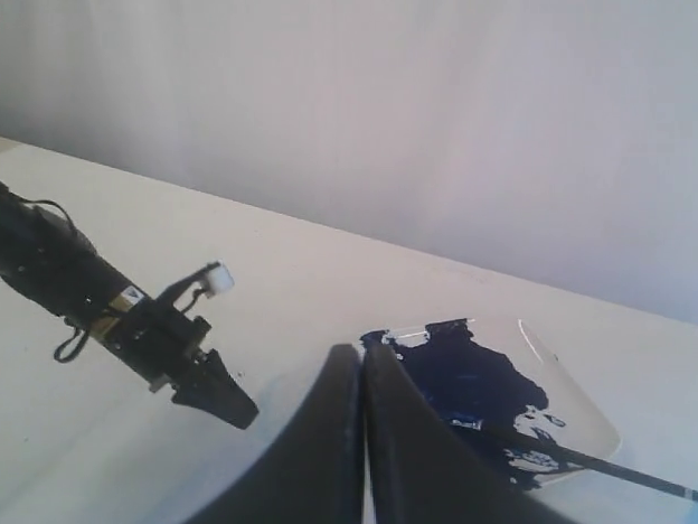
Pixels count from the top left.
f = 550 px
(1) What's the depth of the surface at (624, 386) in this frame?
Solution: Estimated at 64.7 cm.
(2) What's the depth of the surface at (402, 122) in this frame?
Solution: Estimated at 87.5 cm.
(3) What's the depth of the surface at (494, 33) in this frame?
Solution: Estimated at 72.9 cm.
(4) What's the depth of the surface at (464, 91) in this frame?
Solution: Estimated at 79.4 cm.
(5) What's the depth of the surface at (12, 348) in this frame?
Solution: Estimated at 68.3 cm.
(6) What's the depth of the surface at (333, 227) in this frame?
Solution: Estimated at 106.4 cm.
